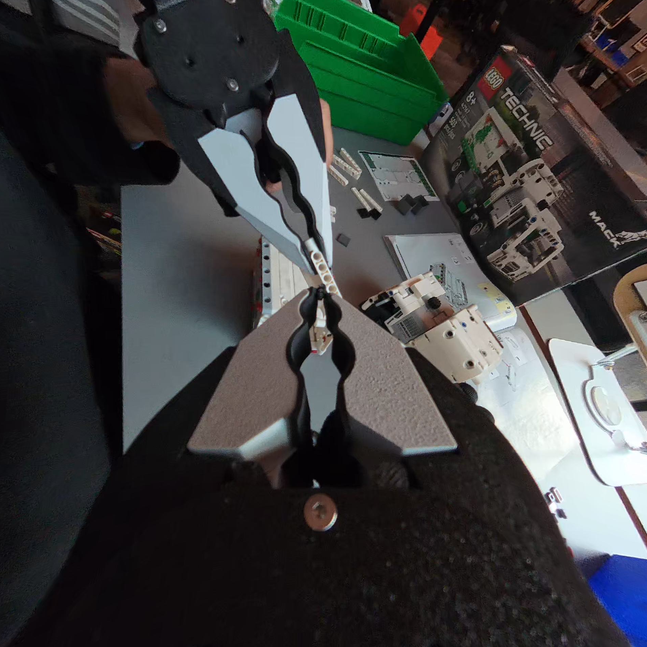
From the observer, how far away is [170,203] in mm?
311

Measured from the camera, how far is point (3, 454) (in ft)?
0.479

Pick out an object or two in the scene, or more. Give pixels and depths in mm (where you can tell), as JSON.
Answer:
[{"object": "tiny dark pin", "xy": [321, 289]}, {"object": "green bin", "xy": [355, 78], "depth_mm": 425}, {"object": "instruction booklet", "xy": [440, 258], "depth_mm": 450}, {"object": "flat white panel assembly", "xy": [277, 272], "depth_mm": 254}]

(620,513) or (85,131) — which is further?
(620,513)

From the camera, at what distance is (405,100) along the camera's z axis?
18.65 inches

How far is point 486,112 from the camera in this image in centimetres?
43.9

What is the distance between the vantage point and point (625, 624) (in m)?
0.247

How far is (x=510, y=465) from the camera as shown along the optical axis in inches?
2.37

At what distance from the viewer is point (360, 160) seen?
487 millimetres

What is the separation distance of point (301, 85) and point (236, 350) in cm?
16.7

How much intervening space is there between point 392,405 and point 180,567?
54 millimetres

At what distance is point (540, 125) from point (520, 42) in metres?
1.302

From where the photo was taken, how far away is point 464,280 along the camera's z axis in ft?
1.466

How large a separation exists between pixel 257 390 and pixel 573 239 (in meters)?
0.485

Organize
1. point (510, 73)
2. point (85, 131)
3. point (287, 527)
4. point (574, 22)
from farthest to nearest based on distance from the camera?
point (574, 22) → point (510, 73) → point (85, 131) → point (287, 527)

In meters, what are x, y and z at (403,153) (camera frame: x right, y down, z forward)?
(0.162, -0.344, 0.555)

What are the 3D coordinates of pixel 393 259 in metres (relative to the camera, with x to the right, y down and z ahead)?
(0.105, -0.096, 0.412)

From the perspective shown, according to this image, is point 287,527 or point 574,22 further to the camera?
point 574,22
